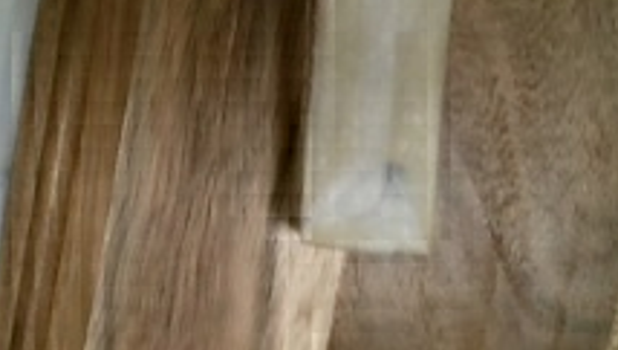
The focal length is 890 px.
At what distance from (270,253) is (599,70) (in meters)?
0.098

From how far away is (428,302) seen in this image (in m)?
0.238

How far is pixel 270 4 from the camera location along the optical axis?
232mm

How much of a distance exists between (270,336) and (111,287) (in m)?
0.044

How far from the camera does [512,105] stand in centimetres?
23.5

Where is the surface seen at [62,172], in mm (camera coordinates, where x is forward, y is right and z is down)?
(233, -65, -1)

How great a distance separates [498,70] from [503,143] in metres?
0.019

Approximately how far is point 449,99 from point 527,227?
0.039 metres

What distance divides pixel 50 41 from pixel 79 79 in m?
0.013

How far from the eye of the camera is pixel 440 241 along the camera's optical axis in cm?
23.7

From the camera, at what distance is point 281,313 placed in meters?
0.237

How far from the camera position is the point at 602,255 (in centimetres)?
23.9

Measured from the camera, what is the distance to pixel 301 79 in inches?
9.17

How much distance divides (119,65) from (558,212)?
12.1cm

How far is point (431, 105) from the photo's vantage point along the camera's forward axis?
0.662 ft

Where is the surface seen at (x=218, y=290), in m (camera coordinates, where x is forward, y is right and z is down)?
(0.235, -0.024, 0.031)

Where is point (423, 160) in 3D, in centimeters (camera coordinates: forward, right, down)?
(20.2, 2.6, -0.3)

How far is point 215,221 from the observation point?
234 mm
